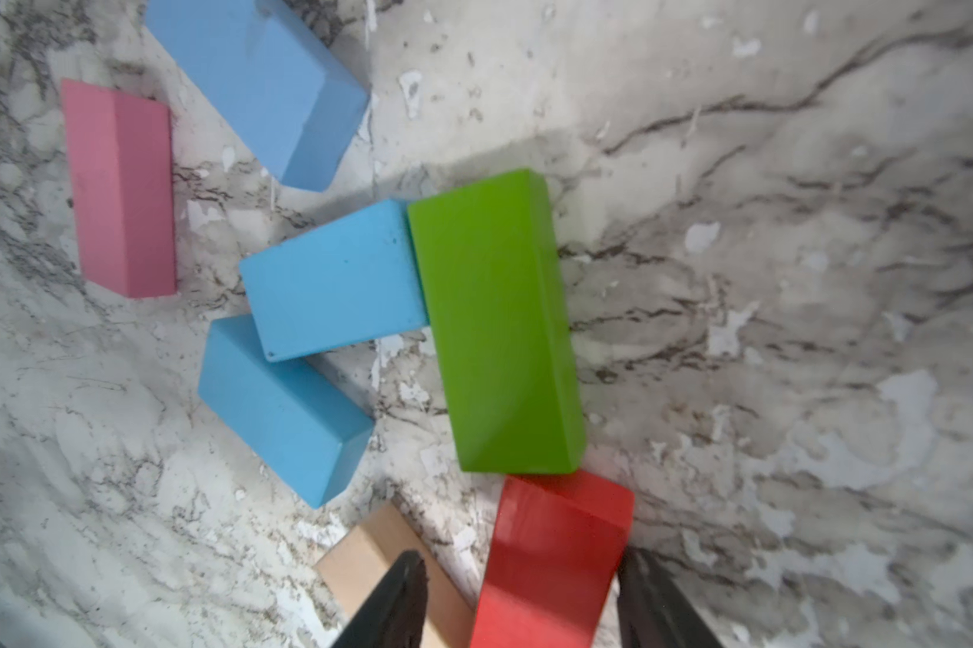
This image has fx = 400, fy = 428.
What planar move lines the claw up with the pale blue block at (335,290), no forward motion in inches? left: 1.8, up: 2.2
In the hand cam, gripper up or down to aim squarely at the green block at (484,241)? up
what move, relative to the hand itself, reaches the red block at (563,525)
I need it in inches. right: 0.4, up: 0.6, forward: 0.0
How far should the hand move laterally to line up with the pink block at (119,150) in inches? left: 4.8
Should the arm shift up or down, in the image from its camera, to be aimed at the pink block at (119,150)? up
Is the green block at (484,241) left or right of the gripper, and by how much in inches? left: 0.3
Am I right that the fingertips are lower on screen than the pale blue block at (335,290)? yes
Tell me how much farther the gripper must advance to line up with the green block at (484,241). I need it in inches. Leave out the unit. 0.8
